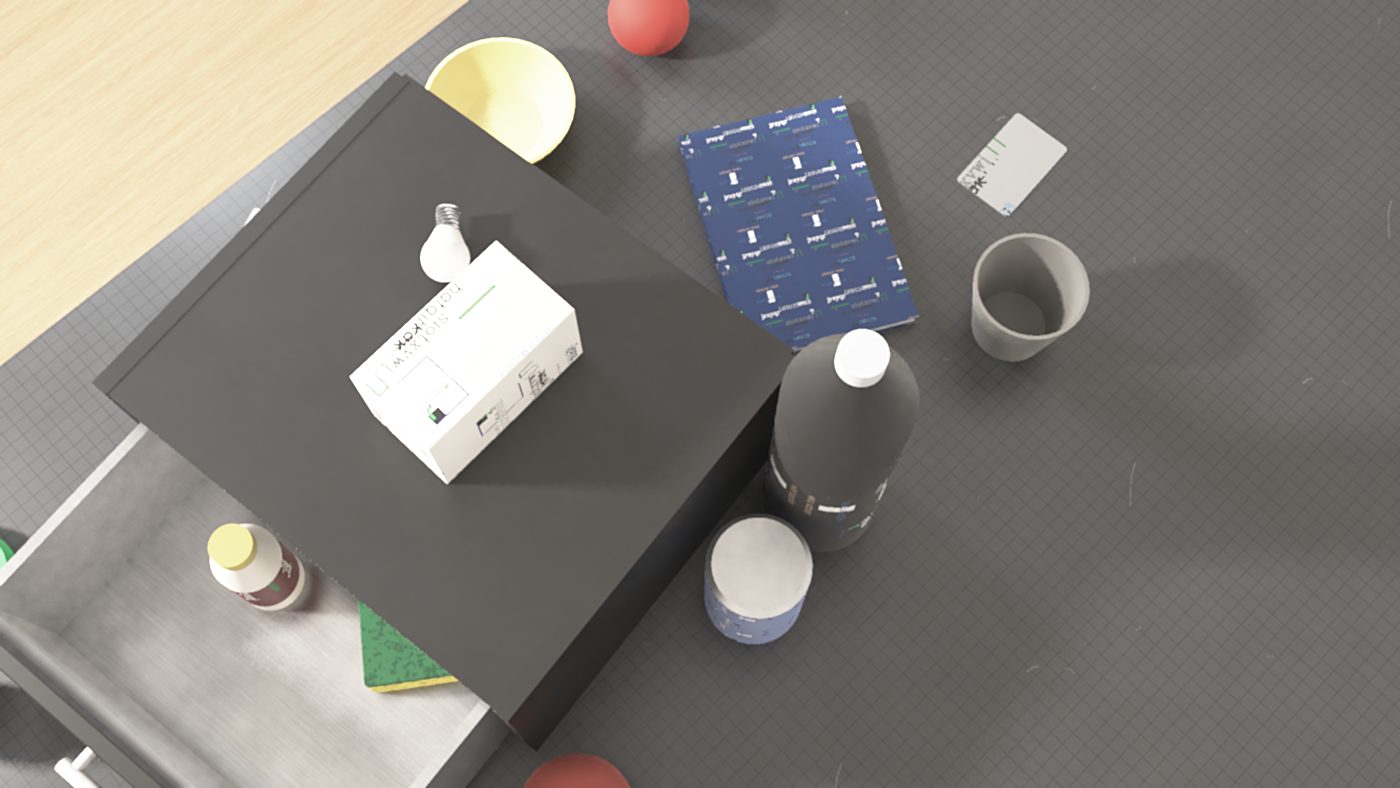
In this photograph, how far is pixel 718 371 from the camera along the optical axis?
98.3cm

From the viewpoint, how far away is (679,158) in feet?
4.07

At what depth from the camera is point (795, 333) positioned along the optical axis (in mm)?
1173

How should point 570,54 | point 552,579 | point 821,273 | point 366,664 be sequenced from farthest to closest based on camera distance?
point 570,54
point 821,273
point 366,664
point 552,579

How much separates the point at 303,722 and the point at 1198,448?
71.5cm

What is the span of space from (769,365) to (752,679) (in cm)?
25.7

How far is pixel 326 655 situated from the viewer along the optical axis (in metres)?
1.08

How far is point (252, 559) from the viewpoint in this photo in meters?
1.00

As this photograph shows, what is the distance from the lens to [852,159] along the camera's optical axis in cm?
122.5

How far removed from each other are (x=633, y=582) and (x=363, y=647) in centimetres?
21.8

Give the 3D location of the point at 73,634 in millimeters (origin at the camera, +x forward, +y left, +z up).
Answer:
(1085, 464, -178)

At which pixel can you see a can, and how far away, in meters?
(756, 578), 1.007 meters

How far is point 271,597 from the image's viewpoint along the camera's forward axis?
1.06 m

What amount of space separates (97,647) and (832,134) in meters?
0.70

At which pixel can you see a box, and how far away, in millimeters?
(470, 361), 904 millimeters

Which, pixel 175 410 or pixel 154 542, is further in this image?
pixel 154 542

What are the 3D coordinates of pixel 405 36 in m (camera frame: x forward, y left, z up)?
(2.226, 0.447, 0.543)

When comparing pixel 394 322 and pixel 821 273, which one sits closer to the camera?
pixel 394 322

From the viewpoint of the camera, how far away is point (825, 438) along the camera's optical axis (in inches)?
35.31
